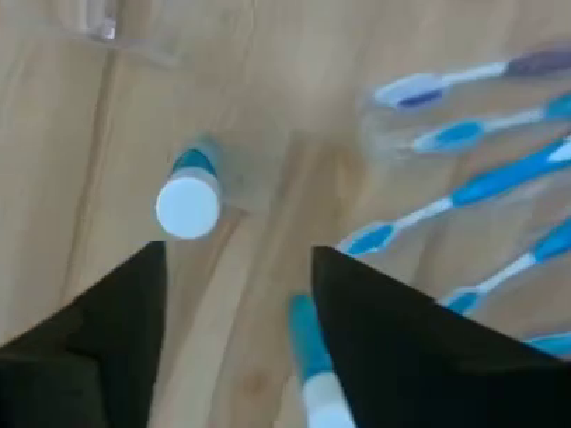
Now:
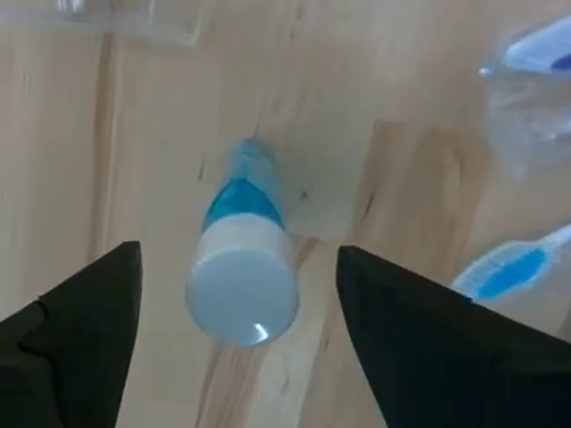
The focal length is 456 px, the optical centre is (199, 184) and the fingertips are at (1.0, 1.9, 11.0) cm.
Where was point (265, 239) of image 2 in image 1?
[206, 181]
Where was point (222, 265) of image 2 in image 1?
[179, 193]
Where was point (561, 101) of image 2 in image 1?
[407, 129]
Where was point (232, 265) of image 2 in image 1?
[185, 193]
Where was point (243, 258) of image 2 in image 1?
[192, 189]
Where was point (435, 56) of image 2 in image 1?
[332, 92]
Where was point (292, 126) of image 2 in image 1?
[236, 130]
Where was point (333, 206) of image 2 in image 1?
[259, 188]
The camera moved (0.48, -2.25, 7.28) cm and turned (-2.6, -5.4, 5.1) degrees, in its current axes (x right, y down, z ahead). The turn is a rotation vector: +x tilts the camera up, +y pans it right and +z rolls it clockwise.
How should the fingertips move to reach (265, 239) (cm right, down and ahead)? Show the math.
Same point in image 1: (206, 181)
Lens distortion: small
Without the rotation = (206, 181) rotated by (2.6, 5.4, -5.1) degrees = (248, 158)
Parallax in y = 158 − 239 = -81 px
Pixels from centre = 158 − 184 = -26 px
Depth = (focal length × move down − pixels from centre × move ahead) / parallax = (456 × (-2.25) − (-26) × 7.28) / (-81) = (-1026 − (-189.28)) / (-81) = -836.72 / (-81) = 10.3 cm
Right of the camera = (x − centre x) × depth / focal length = (265 − 199) × 10.3 / 456 = 1.5 cm
Down from the camera = (y − centre y) × depth / focal length = (239 − 184) × 10.3 / 456 = 1.2 cm
From the fingertips = (right, down, depth) − fingertips = (1.5, 1.2, 10.3) − (1.0, 1.9, 11.0) = (0.5, -0.7, -0.7) cm
Between the fingers? yes
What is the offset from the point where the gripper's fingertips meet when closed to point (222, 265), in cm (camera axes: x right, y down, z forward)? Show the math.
Same point in image 1: (179, 193)
Lens distortion: small
Without the rotation = (179, 193) rotated by (2.6, 5.4, -5.1) degrees = (222, 172)
Parallax in y = 172 − 265 = -93 px
Pixels from centre = 172 − 184 = -12 px
Depth = (focal length × move down − pixels from centre × move ahead) / parallax = (456 × (-2.25) − (-12) × 7.28) / (-93) = (-1026 − (-87.36)) / (-93) = -938.64 / (-93) = 10.1 cm
Right of the camera = (x − centre x) × depth / focal length = (222 − 199) × 10.1 / 456 = 0.5 cm
Down from the camera = (y − centre y) × depth / focal length = (265 − 184) × 10.1 / 456 = 1.8 cm
From the fingertips = (right, down, depth) − fingertips = (0.5, 1.8, 10.1) − (1.0, 1.9, 11.0) = (-0.5, -0.1, -0.9) cm
Between the fingers? yes
